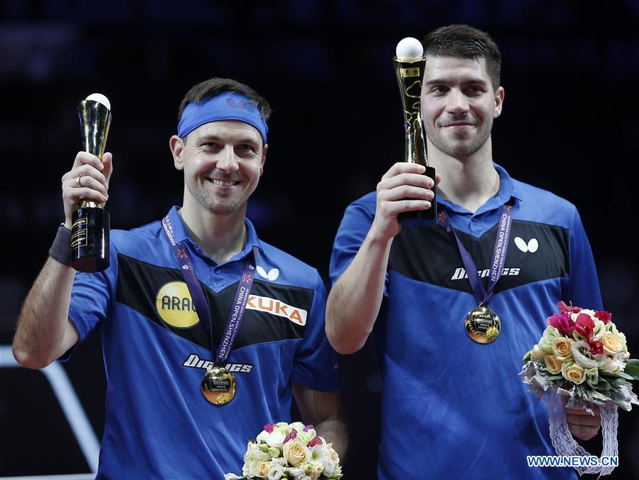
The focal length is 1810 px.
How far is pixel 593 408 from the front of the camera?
5.84m

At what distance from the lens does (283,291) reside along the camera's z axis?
6801 mm

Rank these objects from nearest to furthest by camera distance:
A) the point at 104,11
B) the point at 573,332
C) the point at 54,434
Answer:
the point at 573,332
the point at 54,434
the point at 104,11

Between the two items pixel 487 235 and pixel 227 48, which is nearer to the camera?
pixel 487 235

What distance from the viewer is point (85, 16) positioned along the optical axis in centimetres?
1328

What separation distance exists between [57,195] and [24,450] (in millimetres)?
4568

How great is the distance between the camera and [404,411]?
20.6 feet

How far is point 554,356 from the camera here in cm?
583

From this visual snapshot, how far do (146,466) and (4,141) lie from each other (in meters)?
7.58

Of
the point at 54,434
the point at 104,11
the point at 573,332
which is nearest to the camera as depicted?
the point at 573,332

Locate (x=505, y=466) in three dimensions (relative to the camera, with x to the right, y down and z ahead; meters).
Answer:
(0.63, 0.76, 6.11)

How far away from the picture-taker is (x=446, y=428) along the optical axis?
618cm

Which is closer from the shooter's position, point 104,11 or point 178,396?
point 178,396

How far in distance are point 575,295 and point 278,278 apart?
1.12 meters

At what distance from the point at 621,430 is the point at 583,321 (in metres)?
3.59

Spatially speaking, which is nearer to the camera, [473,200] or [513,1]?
[473,200]

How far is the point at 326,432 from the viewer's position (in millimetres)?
6664

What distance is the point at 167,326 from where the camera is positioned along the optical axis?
250 inches

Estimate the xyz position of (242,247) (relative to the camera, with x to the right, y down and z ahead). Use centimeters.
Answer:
(-30, 3, 694)

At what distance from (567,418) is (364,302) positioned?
819mm

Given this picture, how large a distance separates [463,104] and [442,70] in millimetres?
177

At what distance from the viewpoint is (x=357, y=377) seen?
8.68 m

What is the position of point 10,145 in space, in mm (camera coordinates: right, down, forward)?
(-2252, -688, 13203)
